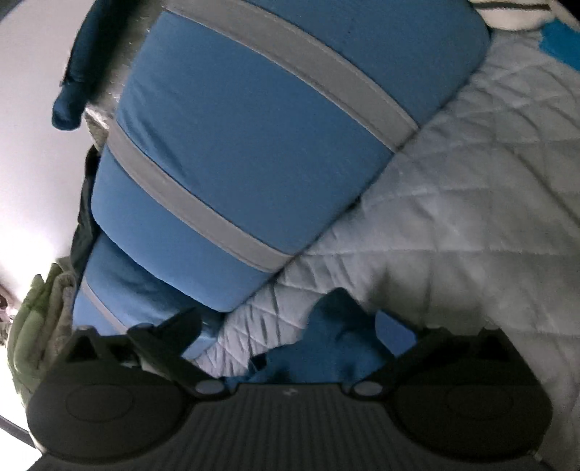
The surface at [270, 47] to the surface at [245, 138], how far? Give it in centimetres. approx. 9.5 centimetres
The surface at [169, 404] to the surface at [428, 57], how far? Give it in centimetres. approx. 29.0 centimetres
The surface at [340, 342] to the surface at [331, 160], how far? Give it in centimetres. approx. 16.9 centimetres
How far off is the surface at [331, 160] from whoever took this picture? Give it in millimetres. approx. 253 millimetres
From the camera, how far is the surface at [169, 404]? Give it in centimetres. approx. 4.7 centimetres
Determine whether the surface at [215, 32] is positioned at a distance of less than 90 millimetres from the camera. no
